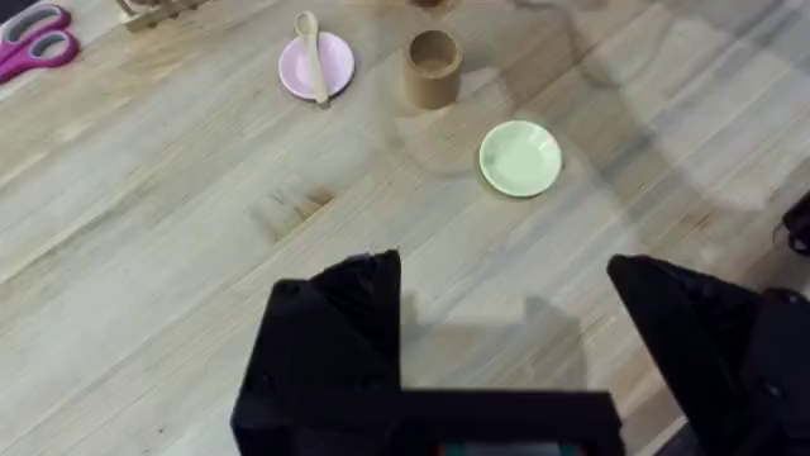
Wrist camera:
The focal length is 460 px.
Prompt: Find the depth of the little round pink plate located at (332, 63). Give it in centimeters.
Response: 48.8 centimeters

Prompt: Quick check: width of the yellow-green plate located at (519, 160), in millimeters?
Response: 82 millimeters

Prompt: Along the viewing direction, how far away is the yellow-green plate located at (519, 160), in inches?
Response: 18.0 inches

